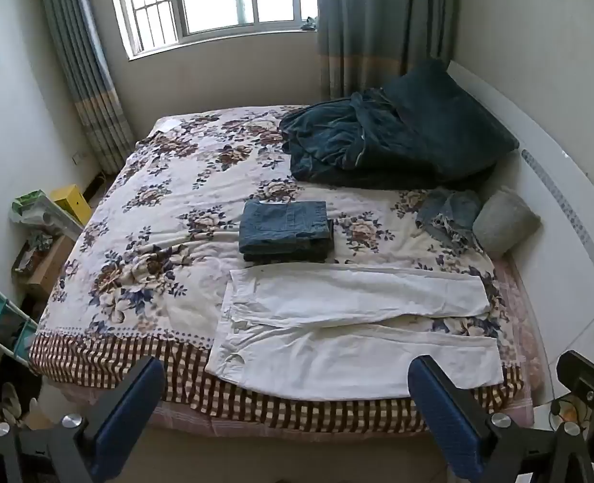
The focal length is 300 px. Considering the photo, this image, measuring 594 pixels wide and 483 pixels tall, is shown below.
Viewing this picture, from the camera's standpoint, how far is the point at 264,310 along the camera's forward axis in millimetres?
803

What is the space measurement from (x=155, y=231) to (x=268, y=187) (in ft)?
1.583

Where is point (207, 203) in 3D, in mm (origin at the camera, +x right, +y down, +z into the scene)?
(-355, -157, 1140)

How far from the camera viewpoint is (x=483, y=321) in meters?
0.767

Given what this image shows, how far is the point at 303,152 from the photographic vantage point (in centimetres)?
128.9

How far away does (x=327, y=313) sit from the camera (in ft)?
2.586

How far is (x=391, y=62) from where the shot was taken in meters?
1.580

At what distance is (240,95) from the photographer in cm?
188.5

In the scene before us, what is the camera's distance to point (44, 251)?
1343 millimetres

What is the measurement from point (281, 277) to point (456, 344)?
0.562 meters

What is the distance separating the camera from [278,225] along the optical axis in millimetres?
943

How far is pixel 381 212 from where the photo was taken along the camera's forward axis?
109.2cm

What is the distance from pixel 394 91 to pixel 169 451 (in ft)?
6.359

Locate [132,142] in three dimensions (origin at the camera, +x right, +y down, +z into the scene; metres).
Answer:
(-1.307, -0.836, 2.038)

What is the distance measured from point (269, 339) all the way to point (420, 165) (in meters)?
0.904

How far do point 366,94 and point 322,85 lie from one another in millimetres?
463

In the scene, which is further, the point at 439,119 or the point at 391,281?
the point at 439,119

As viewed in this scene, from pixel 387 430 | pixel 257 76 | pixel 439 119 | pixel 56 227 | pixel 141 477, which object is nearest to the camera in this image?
pixel 387 430

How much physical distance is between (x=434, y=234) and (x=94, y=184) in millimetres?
2542

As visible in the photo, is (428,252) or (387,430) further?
(428,252)

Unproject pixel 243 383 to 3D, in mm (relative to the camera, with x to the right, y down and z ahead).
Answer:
(-129, 340, 649)

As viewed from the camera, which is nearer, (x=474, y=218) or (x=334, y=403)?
(x=334, y=403)

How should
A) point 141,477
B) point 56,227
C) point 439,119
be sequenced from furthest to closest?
point 56,227 → point 439,119 → point 141,477
